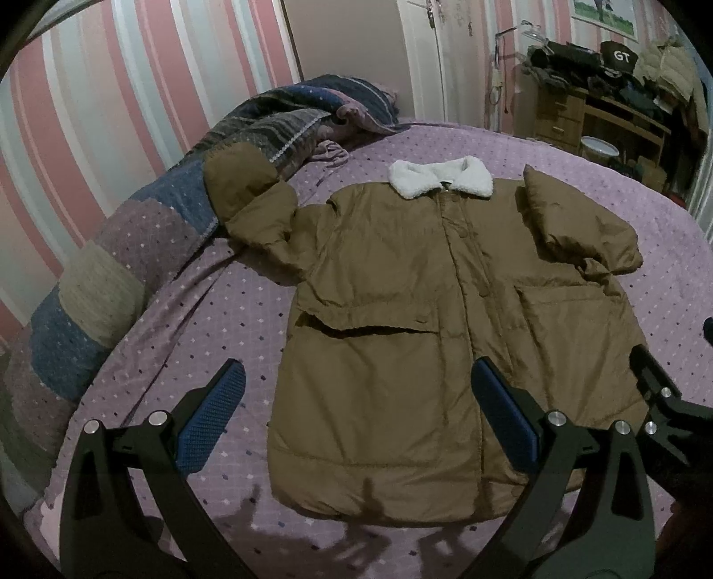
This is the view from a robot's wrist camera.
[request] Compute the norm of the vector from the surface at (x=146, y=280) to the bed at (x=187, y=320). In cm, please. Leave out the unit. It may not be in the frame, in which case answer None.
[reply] 12.1
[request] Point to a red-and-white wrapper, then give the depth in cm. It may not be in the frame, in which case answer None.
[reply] None
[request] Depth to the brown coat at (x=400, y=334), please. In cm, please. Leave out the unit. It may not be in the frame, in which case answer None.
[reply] 34.5
